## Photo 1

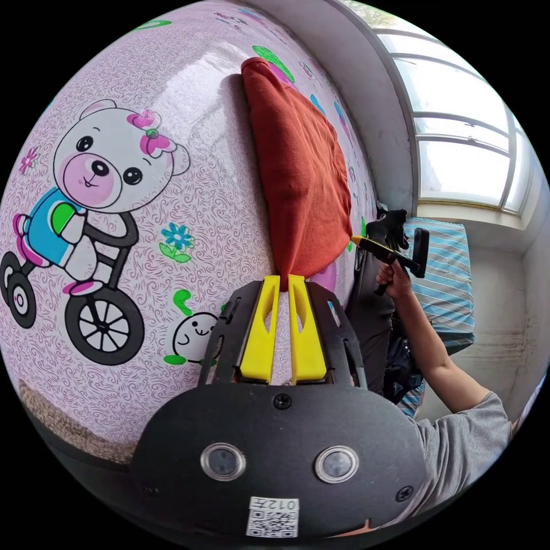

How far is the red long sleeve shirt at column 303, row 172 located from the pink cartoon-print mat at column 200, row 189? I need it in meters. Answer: The distance is about 0.109 meters.
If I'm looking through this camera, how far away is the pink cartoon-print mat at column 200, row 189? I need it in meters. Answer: 0.108 meters from the camera.
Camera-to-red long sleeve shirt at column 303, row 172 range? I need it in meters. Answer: 0.152 meters.
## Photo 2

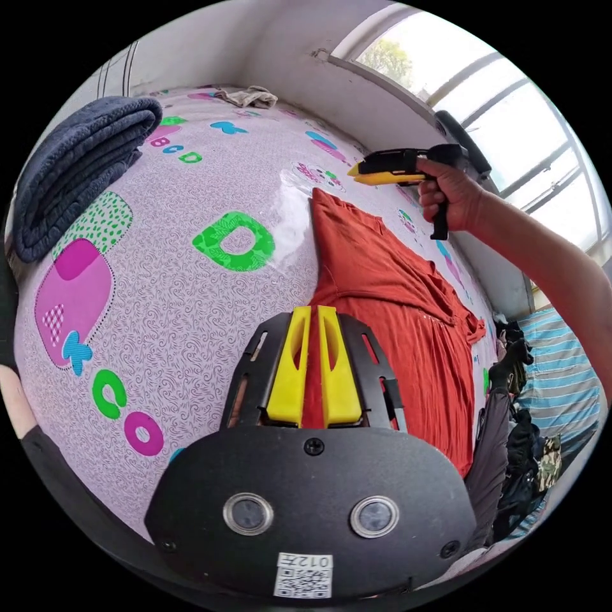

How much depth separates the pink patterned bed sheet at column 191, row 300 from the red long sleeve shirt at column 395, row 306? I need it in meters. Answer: Depth difference is 0.130 meters.
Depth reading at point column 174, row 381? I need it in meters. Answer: That's 0.116 meters.
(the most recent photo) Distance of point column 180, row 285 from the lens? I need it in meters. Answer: Estimated at 0.145 meters.
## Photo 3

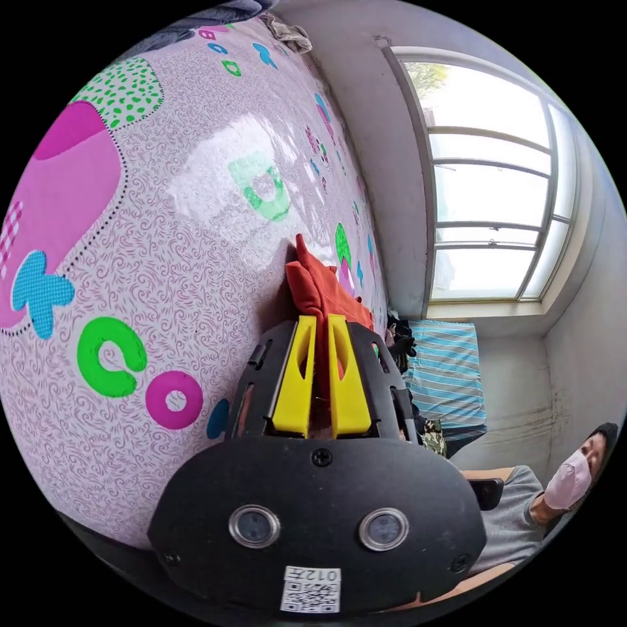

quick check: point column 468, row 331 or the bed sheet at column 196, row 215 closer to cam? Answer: The bed sheet at column 196, row 215 is nearer the lens.
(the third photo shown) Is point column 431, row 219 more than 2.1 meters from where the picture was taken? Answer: Nope.
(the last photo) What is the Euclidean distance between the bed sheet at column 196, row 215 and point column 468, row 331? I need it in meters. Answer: It comes to 2.332 meters.
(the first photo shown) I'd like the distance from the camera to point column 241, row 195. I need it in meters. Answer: The depth is 0.139 meters.
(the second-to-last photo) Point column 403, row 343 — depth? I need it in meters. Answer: Its depth is about 0.258 meters.
